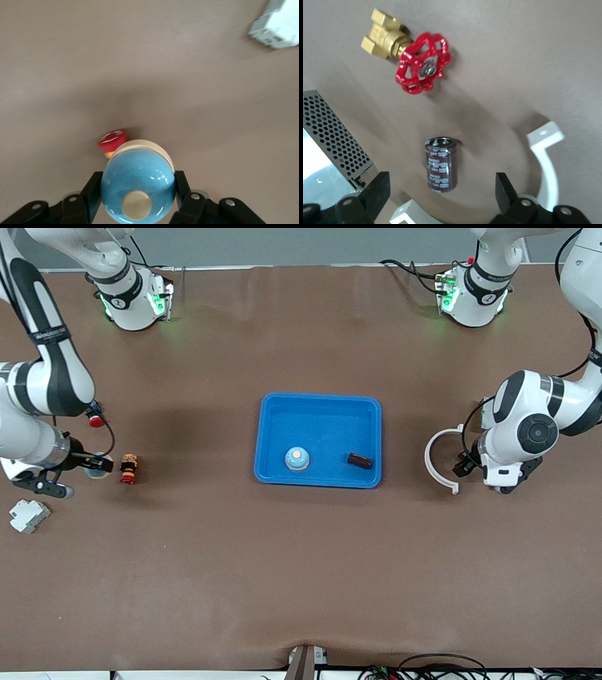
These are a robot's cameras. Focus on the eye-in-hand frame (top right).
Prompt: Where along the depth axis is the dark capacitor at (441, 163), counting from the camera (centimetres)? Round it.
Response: ~16 centimetres

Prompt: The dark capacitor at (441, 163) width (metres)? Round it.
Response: ~0.03 metres

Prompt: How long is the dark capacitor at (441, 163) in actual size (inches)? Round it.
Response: ~2 inches

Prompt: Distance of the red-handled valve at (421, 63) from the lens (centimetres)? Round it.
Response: ~13 centimetres

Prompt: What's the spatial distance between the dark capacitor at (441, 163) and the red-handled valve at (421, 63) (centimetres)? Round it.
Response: ~9 centimetres

